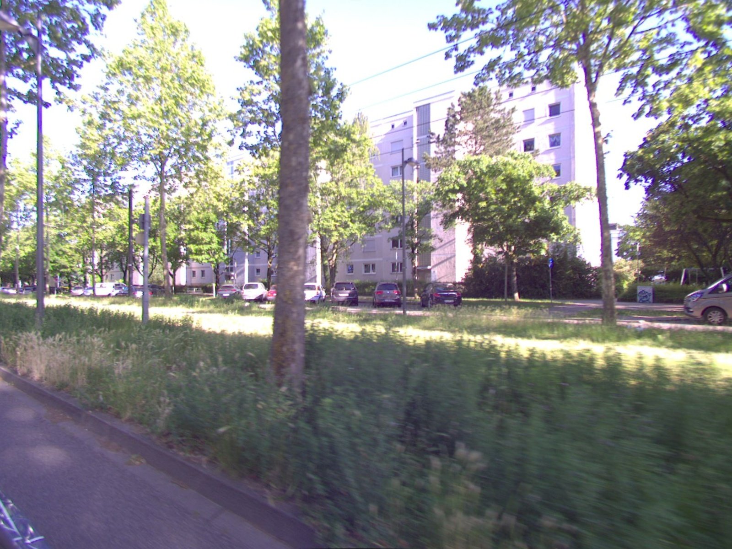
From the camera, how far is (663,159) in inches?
680

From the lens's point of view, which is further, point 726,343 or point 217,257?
point 217,257

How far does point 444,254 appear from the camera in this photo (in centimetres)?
4700

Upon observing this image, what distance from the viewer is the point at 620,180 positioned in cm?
2086

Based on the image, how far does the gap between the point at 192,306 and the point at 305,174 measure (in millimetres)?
23015

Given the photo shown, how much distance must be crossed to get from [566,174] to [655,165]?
77.5ft

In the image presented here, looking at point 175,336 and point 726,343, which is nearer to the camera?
point 175,336

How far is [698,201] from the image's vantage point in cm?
1953

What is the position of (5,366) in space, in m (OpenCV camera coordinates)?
(-5.90, 1.47, 7.39)

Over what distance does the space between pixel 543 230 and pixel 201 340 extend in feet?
65.4

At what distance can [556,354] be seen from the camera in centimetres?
823

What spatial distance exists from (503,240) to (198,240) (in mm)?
29466

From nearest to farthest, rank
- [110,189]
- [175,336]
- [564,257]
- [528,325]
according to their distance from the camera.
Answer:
1. [175,336]
2. [528,325]
3. [564,257]
4. [110,189]

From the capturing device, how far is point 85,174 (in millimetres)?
38267

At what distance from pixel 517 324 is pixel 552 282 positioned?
23.0 meters

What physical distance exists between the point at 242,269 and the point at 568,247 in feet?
158

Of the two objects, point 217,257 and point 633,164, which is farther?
point 217,257

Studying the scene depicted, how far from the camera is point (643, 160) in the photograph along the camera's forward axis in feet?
62.7

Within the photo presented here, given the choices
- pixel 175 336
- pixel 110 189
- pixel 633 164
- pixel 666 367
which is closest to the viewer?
pixel 666 367

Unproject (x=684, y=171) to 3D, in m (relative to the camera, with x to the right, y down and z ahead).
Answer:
(13.42, -4.22, 19.44)

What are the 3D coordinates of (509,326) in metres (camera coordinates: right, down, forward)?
(4.12, 1.46, 13.15)

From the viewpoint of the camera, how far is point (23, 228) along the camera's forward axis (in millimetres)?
55437

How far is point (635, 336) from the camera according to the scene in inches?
400
